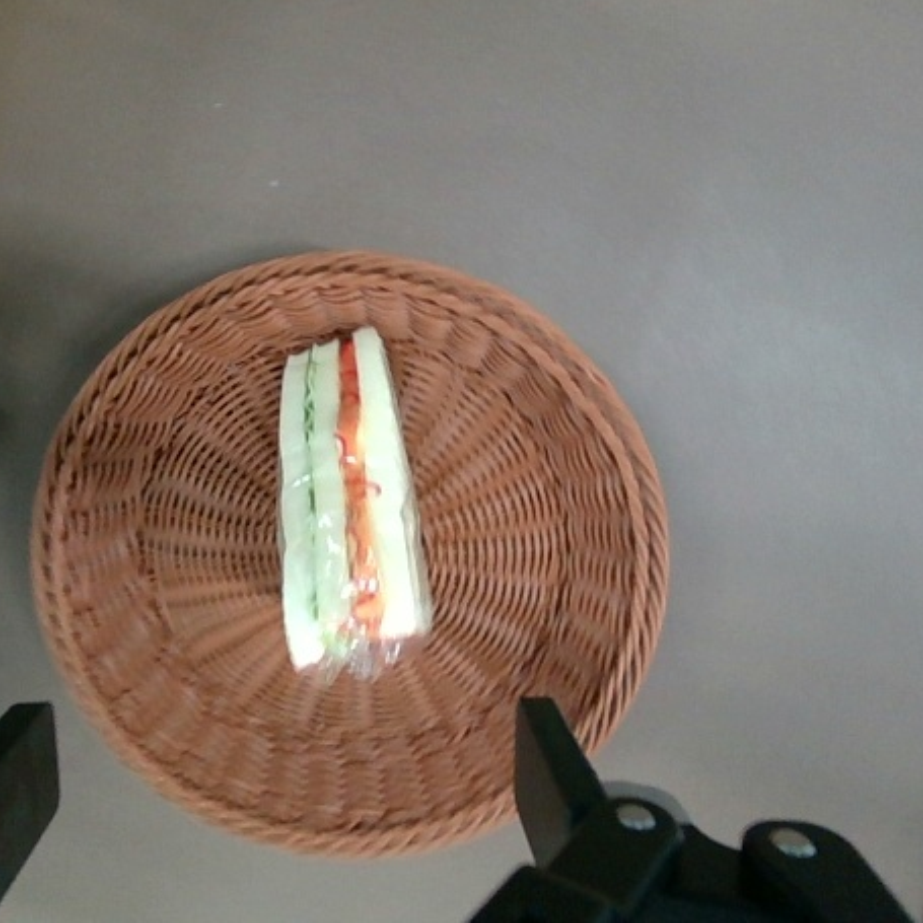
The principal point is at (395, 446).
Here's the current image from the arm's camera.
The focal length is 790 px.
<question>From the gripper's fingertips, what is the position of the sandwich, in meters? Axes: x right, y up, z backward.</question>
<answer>(-0.004, 0.030, -0.146)</answer>
